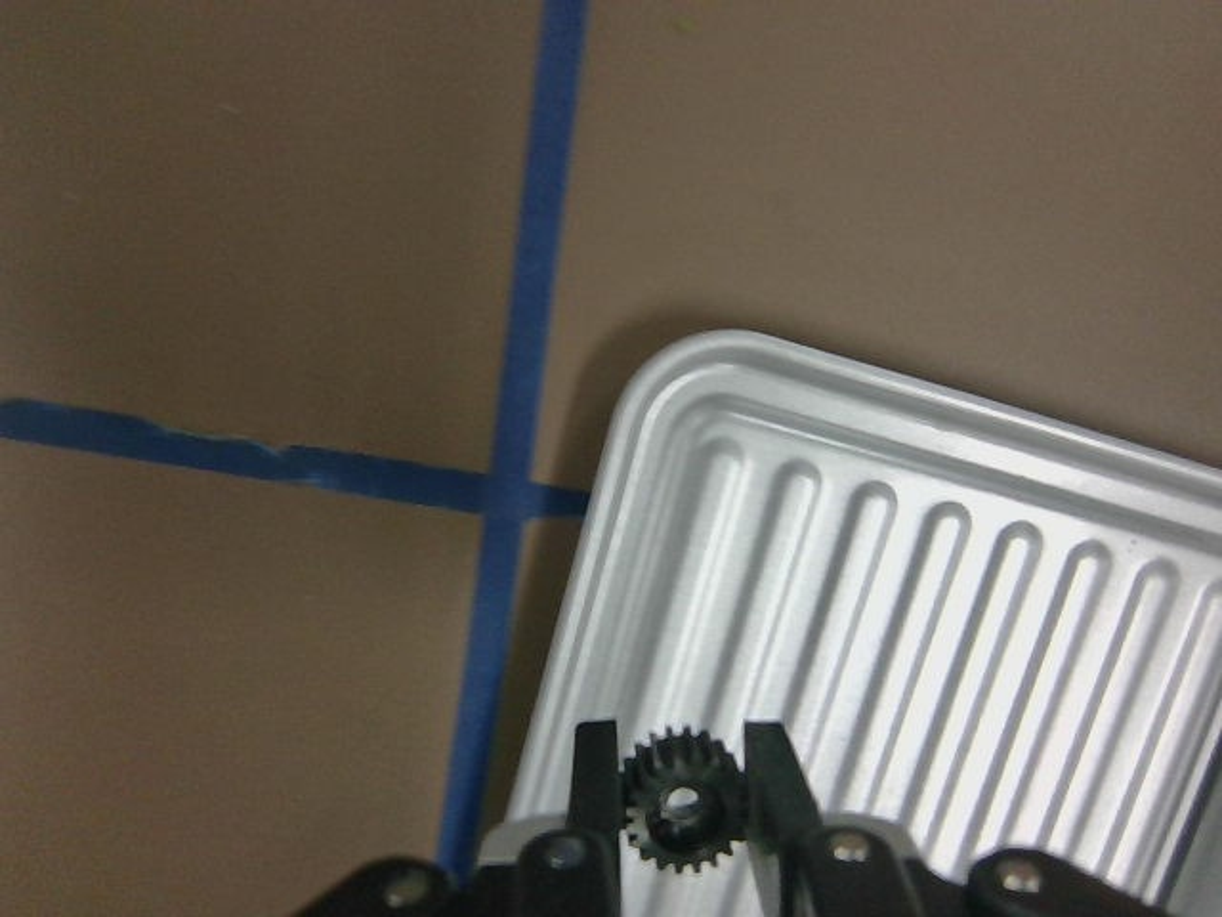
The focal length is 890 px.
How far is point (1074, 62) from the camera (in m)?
0.21
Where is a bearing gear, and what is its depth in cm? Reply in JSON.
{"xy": [684, 788], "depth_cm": 13.7}
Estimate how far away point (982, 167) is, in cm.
21.5
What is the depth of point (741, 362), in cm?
21.1
